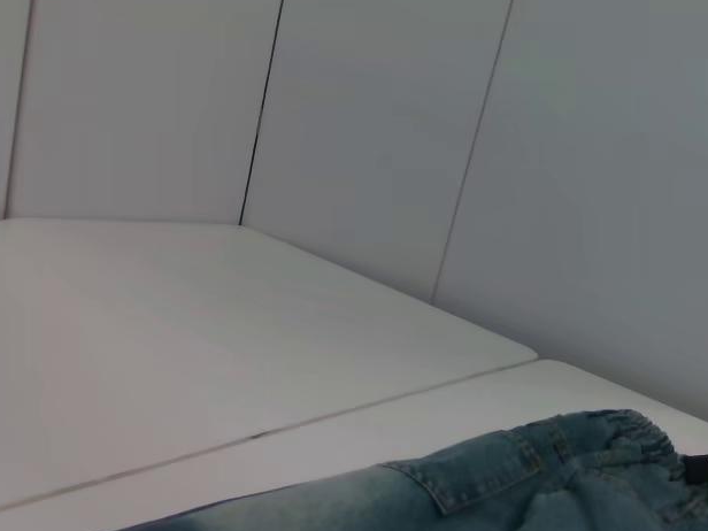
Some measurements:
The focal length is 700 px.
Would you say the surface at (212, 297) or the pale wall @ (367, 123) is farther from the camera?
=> the pale wall @ (367, 123)
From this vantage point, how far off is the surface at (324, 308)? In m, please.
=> 0.829 meters
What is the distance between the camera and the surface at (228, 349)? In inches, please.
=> 25.1 inches
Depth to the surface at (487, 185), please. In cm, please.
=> 94.6 centimeters
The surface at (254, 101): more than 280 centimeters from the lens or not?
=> no
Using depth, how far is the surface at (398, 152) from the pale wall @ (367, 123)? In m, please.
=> 0.070 meters
